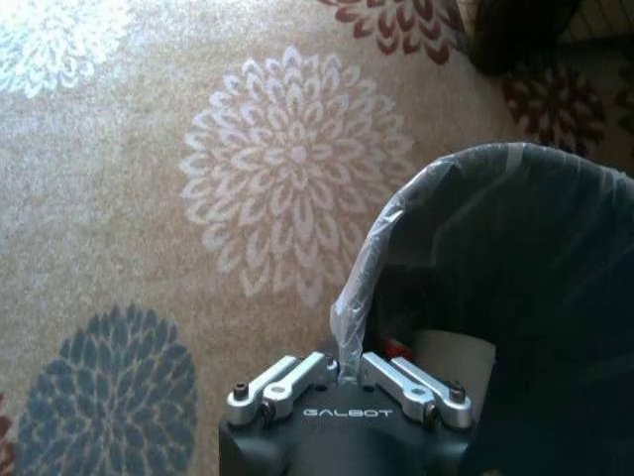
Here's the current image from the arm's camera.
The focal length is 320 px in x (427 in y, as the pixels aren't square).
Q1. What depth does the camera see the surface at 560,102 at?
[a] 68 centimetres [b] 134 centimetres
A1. a

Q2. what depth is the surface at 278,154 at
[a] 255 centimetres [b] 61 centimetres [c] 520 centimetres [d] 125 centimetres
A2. b

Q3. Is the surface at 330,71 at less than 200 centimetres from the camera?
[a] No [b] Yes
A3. b

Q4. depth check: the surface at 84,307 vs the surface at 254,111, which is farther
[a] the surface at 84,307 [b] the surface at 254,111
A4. b

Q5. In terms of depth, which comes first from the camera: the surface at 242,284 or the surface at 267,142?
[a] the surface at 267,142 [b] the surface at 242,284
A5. b

